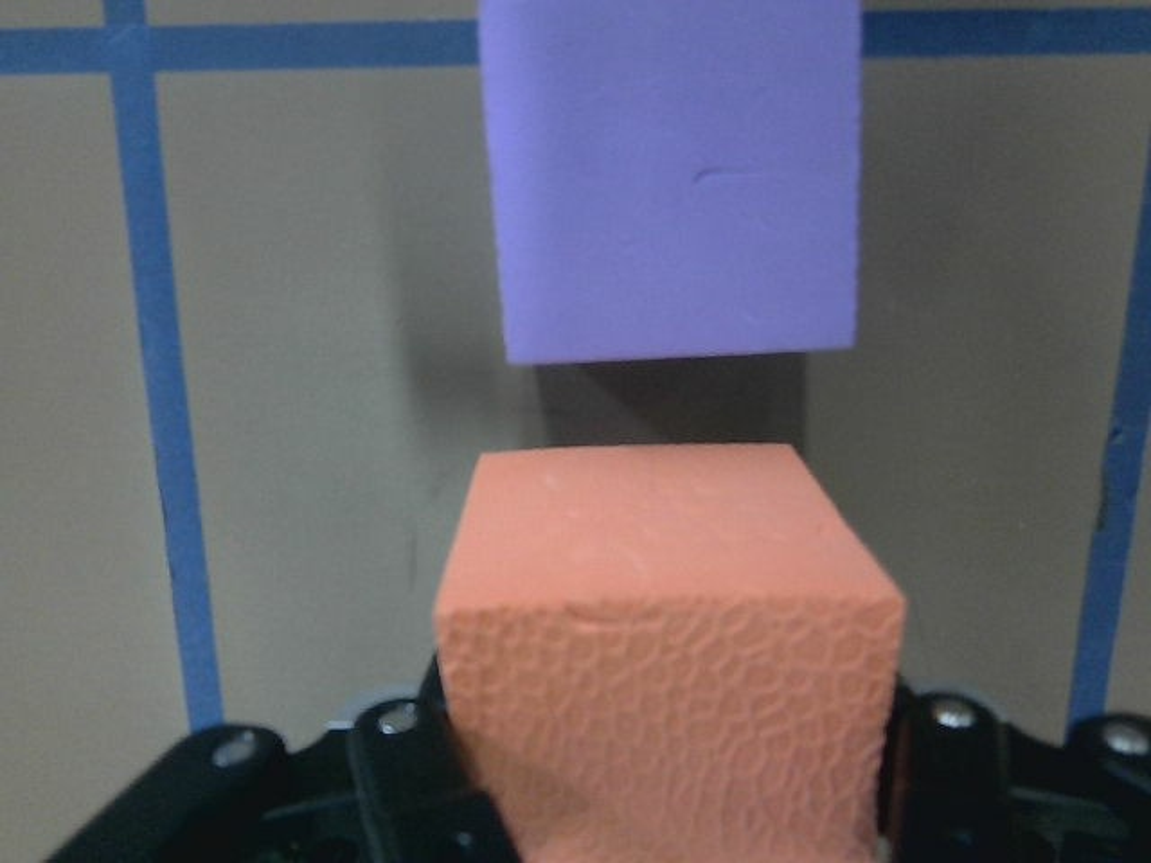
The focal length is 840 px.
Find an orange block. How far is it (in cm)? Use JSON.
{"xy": [666, 630], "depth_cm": 10.6}
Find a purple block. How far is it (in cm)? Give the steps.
Pixel: (675, 180)
Opposite edges: (491, 182), (858, 182)
Size in pixels = 858 − 491 = 367 px
Actual size ≈ 6.0 cm
Depth = focal length × actual size ÷ size in pixels = 840 × 6.0 ÷ 367 = 13.7 cm
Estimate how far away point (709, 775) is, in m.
0.114
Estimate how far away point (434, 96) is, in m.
0.194
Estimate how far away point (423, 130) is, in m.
0.196
